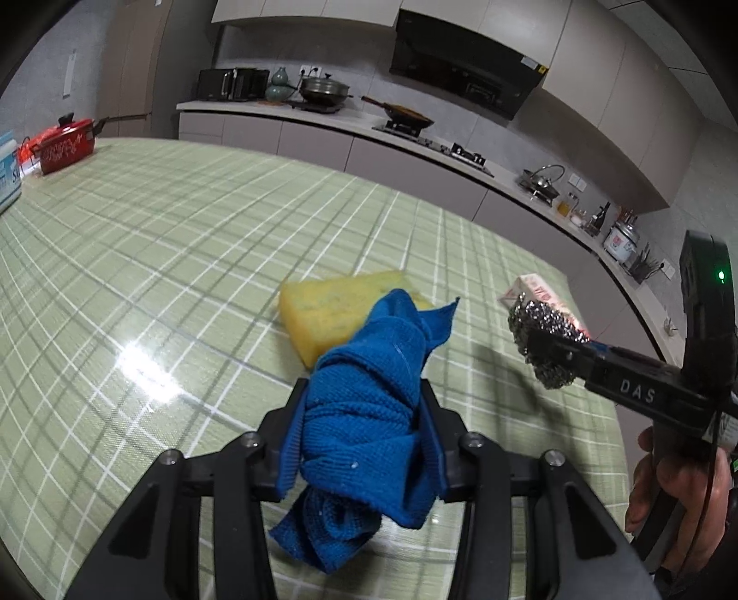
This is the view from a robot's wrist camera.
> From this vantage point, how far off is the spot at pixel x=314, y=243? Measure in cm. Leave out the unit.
26.0
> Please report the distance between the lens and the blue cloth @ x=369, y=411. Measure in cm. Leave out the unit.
8.7
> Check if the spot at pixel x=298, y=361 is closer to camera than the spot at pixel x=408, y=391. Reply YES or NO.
NO
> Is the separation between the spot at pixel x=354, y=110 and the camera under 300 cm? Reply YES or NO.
YES
